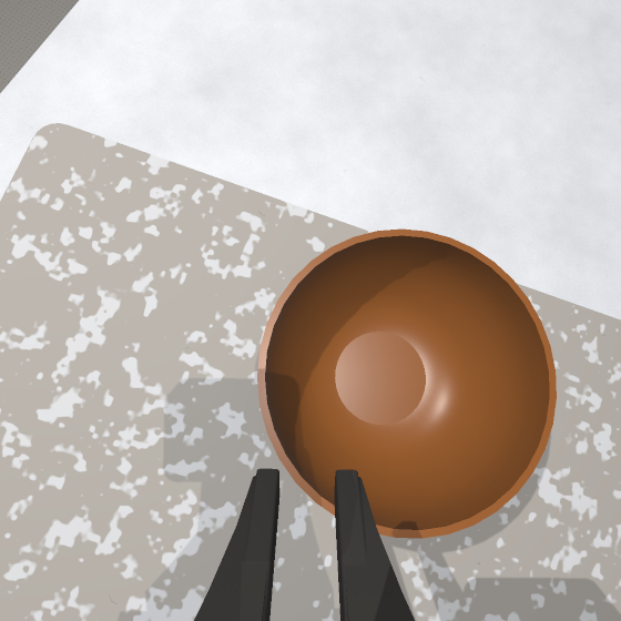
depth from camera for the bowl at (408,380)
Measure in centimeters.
22.6 centimeters
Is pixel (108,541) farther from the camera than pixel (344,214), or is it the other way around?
pixel (344,214)
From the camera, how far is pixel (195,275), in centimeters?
23.0 centimeters
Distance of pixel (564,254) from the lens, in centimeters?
25.1 centimeters
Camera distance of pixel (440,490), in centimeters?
19.2 centimeters
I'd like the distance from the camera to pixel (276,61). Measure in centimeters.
25.7 centimeters
